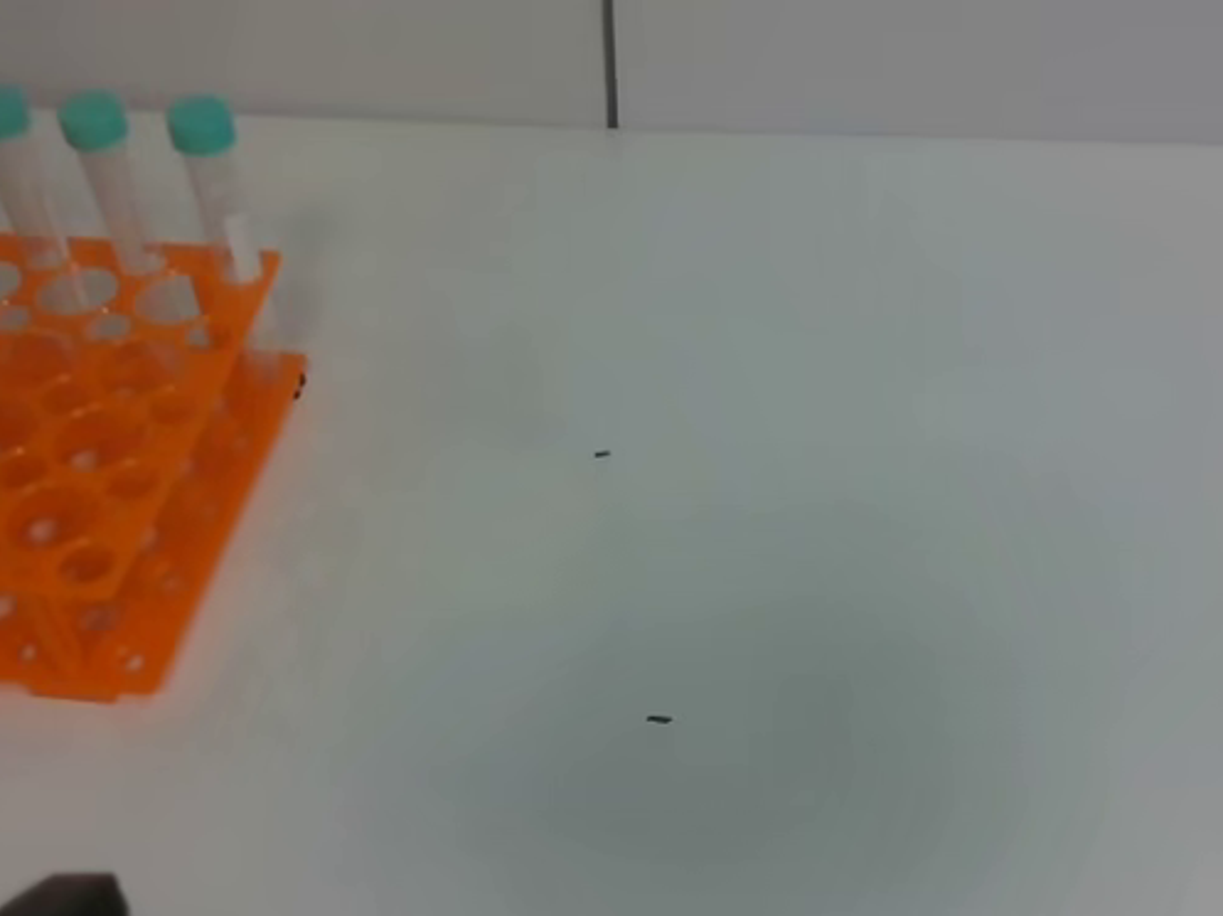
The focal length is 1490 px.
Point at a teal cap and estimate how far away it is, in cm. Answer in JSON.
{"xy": [200, 124], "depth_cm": 49.5}
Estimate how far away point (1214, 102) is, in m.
0.667
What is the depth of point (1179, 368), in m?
0.580
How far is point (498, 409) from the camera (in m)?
0.568
